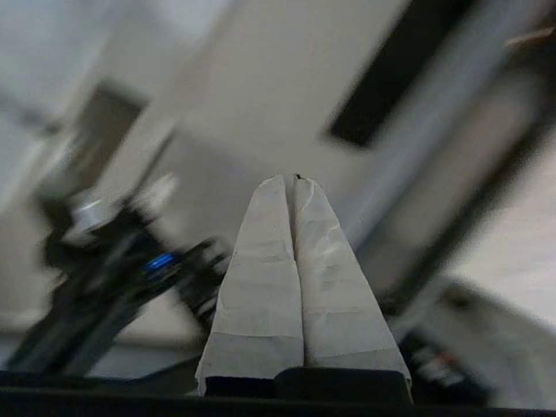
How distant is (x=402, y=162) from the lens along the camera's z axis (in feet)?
1.84

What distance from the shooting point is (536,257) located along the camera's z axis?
43.9cm

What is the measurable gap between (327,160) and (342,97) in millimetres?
119

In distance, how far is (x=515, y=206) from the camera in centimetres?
46.3

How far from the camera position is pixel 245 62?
0.85 metres

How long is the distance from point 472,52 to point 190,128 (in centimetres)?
61.5

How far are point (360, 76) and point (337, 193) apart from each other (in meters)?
0.21

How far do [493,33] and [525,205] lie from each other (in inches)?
9.65

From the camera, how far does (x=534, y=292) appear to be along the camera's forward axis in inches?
17.00

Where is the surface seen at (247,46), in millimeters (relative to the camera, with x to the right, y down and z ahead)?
(-75, -379, 866)

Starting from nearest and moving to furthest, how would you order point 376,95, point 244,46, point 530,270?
1. point 530,270
2. point 376,95
3. point 244,46

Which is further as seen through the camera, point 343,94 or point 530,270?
point 343,94

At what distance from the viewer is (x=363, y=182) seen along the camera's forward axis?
59.1cm

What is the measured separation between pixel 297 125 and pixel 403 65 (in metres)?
0.20

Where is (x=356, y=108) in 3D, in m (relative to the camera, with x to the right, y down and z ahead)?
(0.130, -0.170, 0.638)

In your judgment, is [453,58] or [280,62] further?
[280,62]

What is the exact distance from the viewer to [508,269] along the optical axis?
451 millimetres

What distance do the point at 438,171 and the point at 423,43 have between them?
0.718 ft

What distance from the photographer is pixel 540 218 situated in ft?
1.46

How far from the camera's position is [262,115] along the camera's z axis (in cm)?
76.7

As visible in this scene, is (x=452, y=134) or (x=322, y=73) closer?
(x=452, y=134)

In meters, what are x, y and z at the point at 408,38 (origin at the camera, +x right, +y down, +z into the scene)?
(0.209, -0.276, 0.616)

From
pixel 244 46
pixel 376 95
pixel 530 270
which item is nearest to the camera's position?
pixel 530 270
